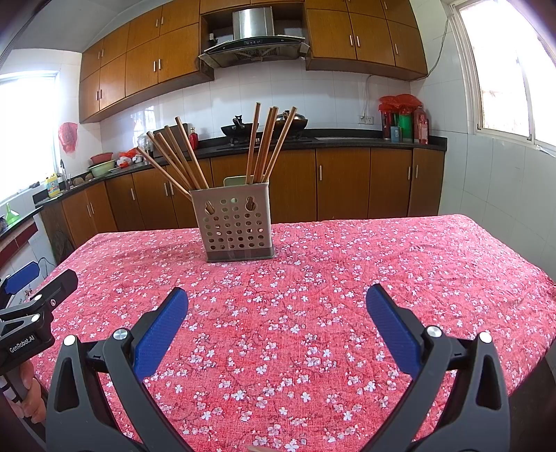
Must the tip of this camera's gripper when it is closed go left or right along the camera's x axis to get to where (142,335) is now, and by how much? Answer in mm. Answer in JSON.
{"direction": "left", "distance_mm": 55}

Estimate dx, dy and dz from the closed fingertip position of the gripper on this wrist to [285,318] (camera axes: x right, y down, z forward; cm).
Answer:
(0.9, 8.1, 12.6)

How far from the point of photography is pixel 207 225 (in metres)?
0.36

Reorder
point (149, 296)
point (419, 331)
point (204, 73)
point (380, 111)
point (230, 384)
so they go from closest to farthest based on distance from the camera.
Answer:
point (419, 331), point (230, 384), point (149, 296), point (204, 73), point (380, 111)

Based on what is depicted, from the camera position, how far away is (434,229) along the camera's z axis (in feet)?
1.42

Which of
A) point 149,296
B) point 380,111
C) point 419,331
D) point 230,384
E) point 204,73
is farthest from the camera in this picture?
point 380,111

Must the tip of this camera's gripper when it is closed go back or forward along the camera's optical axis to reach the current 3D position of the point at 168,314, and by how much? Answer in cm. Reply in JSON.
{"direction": "back", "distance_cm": 4.2}

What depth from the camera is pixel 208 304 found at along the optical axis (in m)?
0.28

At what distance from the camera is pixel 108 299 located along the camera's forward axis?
27.4cm

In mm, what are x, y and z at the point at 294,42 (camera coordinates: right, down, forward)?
(125, -1392, 1179)

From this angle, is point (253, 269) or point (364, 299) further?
point (253, 269)

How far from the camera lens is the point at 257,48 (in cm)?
126.1

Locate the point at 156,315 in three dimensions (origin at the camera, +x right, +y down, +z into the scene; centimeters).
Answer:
(-5.4, 4.0, 7.9)

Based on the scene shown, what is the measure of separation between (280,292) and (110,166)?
98.29 inches

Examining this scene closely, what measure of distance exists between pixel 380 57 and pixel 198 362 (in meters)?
2.09

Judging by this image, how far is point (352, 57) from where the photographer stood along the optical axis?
4.094ft

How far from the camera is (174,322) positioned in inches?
3.64

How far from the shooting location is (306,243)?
432 mm

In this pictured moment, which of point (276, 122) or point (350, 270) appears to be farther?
point (276, 122)

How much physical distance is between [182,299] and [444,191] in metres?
2.03

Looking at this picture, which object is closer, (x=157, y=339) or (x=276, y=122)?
(x=157, y=339)

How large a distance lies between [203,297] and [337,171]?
1.38 m

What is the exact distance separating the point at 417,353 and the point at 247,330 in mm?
220

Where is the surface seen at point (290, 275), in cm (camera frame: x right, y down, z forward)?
(2.0, 8.0, 33.7)

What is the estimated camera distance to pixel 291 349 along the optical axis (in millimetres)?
212

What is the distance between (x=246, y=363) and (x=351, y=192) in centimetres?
150.3

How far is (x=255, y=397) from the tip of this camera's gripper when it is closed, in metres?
0.14
